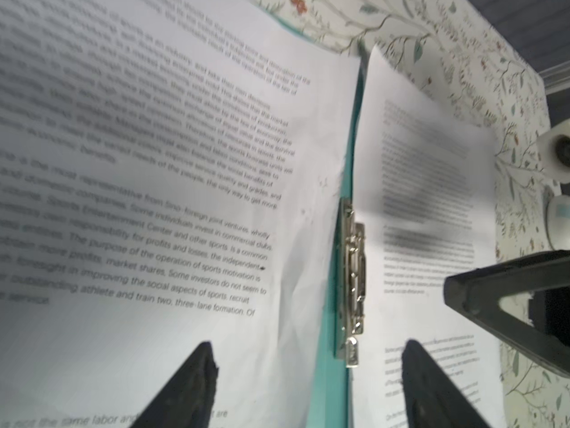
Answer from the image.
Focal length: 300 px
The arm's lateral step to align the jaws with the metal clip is 33 mm to the right.
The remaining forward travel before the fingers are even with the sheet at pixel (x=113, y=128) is 70 mm.
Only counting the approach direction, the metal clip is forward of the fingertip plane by 101 mm.
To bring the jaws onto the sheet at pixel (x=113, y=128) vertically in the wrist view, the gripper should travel 49 mm up.
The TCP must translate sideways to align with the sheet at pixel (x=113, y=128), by 84 mm to the left.
